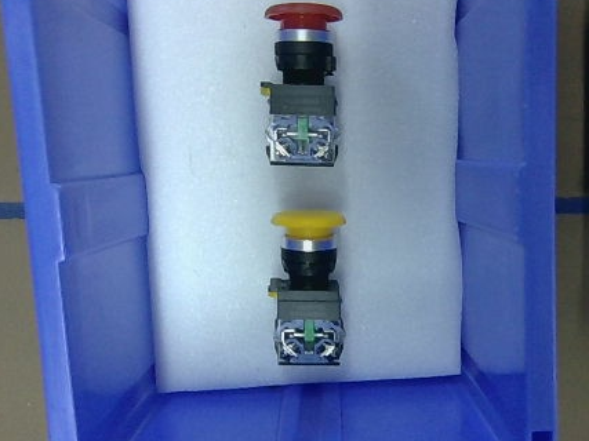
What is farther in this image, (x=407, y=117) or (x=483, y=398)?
(x=407, y=117)

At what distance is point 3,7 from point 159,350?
19.2cm

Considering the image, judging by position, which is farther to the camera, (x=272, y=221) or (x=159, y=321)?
(x=159, y=321)

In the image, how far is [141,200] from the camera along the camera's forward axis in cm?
34.2

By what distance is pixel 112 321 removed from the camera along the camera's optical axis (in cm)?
30.1

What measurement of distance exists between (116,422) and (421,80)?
0.229 m

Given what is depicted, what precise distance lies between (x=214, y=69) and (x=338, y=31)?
6.8cm

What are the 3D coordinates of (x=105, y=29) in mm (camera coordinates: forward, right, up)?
(311, -89, 90)

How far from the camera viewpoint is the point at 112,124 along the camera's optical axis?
31.3 centimetres

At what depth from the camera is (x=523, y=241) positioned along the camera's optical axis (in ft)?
0.795

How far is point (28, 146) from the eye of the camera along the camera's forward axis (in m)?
0.246

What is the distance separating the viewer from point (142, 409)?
333mm

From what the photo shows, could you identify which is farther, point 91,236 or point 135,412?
point 135,412

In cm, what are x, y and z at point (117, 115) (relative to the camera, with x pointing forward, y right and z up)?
(32.1, -8.6, 5.2)

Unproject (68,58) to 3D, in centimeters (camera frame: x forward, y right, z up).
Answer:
(27.1, -9.3, 6.6)

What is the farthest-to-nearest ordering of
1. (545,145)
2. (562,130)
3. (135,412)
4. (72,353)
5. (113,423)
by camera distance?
(562,130) → (135,412) → (113,423) → (72,353) → (545,145)

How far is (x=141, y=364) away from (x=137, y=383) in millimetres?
12

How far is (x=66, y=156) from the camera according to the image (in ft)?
0.866

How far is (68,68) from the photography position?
270 millimetres

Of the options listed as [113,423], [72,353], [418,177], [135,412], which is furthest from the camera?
[418,177]

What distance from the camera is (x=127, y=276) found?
322mm

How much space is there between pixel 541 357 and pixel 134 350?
0.645ft
